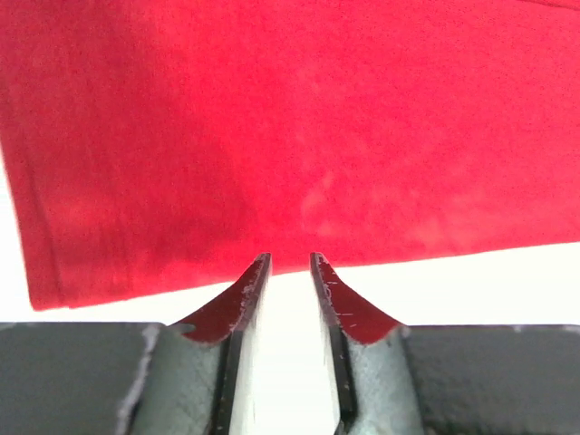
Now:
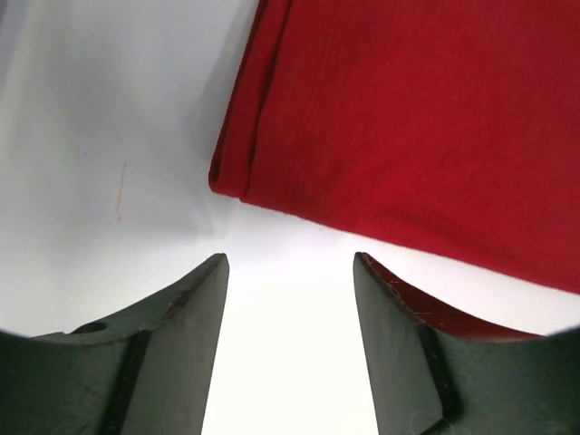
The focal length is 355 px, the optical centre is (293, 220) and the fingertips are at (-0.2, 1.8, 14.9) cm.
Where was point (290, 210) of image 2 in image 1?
[128, 296]
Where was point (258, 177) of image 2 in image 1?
[72, 286]
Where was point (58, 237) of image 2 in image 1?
out of view
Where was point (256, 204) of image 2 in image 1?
[88, 305]
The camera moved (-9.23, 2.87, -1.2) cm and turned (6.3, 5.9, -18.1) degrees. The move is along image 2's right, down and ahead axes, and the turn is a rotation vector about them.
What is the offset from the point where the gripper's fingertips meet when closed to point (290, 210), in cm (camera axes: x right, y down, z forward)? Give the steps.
Same point in image 1: (128, 296)
Lens distortion: small
Without the rotation = (128, 296) rotated by (-6.3, -5.9, 18.1) degrees = (54, 277)
Shift in x = 54 - 290 = -236 px
Pixels from centre = 54 - 293 = -239 px
Depth = (focal length × move right - pixels from centre × move ahead) / shift = (355 × (-9.23) - (-239) × (-1.2)) / (-236) = (-3276.65 - 286.8) / (-236) = -3563.45 / (-236) = 15.1 cm
Right of the camera = (x - centre x) × depth / focal length = (290 - 293) × 15.1 / 355 = -0.1 cm
Down from the camera = (y - centre y) × depth / focal length = (210 - 220) × 15.1 / 355 = -0.4 cm
From the fingertips = (right, down, depth) - fingertips = (-0.1, -0.4, 15.1) - (-0.2, 1.8, 14.9) = (0.1, -2.2, 0.2) cm
Would the fingertips close on that exact spot? no
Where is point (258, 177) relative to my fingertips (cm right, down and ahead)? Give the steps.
Same point in image 1: (72, 286)
Lens distortion: small
Without the rotation = (72, 286) rotated by (-6.3, -5.9, 18.1) degrees = (-4, 248)
Shift in x = -4 - 258 = -262 px
Pixels from centre = -4 - 293 = -297 px
Depth = (focal length × move right - pixels from centre × move ahead) / shift = (355 × (-9.23) - (-297) × (-1.2)) / (-262) = (-3276.65 - 356.4) / (-262) = -3633.05 / (-262) = 13.9 cm
Right of the camera = (x - centre x) × depth / focal length = (258 - 293) × 13.9 / 355 = -1.4 cm
Down from the camera = (y - centre y) × depth / focal length = (177 - 220) × 13.9 / 355 = -1.7 cm
From the fingertips = (right, down, depth) - fingertips = (-1.4, -1.7, 13.9) - (-0.2, 1.8, 14.9) = (-1.2, -3.5, -1.0) cm
Would the fingertips close on that exact spot? no
